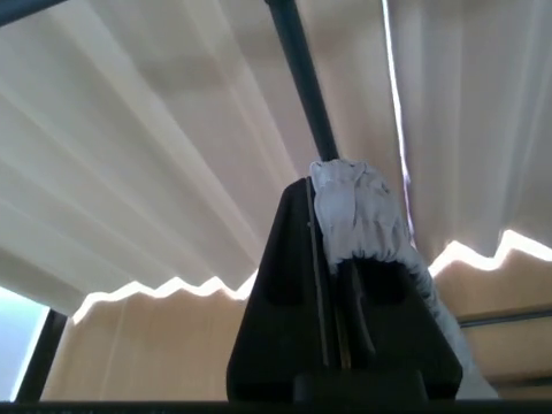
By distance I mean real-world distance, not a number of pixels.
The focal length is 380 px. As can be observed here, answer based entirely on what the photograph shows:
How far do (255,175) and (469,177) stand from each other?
421 millimetres

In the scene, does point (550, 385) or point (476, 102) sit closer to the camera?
point (476, 102)

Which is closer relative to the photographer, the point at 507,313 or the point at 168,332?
the point at 507,313

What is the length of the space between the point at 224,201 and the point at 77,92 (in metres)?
0.331

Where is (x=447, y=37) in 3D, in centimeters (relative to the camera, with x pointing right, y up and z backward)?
(23.0, 22.7, -48.7)

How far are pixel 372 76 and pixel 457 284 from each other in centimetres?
74.7

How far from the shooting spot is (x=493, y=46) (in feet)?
1.614

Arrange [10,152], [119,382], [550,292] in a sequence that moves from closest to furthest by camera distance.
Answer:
[10,152]
[550,292]
[119,382]

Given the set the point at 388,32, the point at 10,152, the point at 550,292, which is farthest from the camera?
the point at 550,292

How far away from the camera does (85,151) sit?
2.274ft

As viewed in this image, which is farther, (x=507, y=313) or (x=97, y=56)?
(x=507, y=313)

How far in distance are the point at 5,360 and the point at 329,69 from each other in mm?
1320

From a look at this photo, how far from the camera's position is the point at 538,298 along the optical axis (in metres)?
0.943

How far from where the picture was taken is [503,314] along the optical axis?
3.110 feet

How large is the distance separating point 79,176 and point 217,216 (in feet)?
0.939

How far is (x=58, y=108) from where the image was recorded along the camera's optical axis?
2.028ft

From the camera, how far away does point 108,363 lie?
1.299 meters

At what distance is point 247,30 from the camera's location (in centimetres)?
49.1

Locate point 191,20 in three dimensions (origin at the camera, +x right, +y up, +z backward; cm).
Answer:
(-10.7, 23.7, -47.6)

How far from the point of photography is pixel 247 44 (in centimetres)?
50.5

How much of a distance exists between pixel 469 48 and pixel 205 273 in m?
0.874

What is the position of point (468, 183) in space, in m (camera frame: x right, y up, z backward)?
(0.387, 0.048, -0.732)

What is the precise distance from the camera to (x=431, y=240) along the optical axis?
0.930 m
